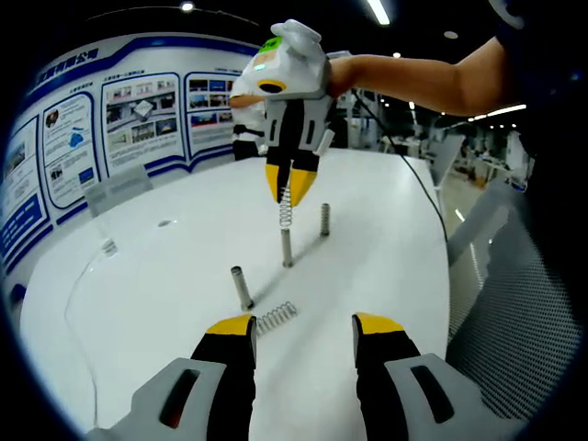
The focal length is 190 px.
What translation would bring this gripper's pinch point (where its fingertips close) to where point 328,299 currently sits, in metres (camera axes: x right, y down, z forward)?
(0.029, 0.029, 0.101)

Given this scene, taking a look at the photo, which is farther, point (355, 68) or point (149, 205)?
point (149, 205)

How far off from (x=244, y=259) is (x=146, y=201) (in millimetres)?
649

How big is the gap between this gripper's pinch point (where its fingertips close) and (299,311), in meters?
0.095

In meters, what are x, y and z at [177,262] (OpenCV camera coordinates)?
(-0.209, 0.062, 0.280)

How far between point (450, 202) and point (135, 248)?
3318 mm

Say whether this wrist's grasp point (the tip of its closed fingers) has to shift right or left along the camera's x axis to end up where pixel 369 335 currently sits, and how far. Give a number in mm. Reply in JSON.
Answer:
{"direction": "right", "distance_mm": 30}

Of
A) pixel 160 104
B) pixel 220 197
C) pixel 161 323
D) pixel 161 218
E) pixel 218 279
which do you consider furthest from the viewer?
pixel 160 104

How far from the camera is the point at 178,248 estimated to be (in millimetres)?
316

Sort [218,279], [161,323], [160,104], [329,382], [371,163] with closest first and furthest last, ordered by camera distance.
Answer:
1. [329,382]
2. [161,323]
3. [218,279]
4. [371,163]
5. [160,104]

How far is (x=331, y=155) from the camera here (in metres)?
1.237

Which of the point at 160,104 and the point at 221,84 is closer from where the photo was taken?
the point at 160,104

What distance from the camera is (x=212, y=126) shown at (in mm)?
1976

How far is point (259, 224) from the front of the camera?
39.1cm

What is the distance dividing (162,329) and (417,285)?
0.331 meters

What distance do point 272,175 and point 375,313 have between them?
7.85 inches

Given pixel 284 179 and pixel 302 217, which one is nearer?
pixel 284 179

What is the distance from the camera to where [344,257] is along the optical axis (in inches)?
11.30

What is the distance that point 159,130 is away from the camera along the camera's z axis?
1451mm

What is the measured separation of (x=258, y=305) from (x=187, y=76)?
2482mm

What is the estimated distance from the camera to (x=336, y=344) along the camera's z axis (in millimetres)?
163

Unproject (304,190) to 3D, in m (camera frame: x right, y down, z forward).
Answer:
(0.004, -0.039, 0.213)

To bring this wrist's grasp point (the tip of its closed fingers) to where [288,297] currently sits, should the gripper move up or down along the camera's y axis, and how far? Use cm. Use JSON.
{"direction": "down", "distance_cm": 2.8}

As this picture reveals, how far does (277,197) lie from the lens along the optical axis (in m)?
0.229

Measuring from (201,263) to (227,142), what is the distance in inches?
94.17

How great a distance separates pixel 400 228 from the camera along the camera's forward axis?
357 millimetres

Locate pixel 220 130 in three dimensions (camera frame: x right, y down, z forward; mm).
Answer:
(-1010, -1199, 2082)
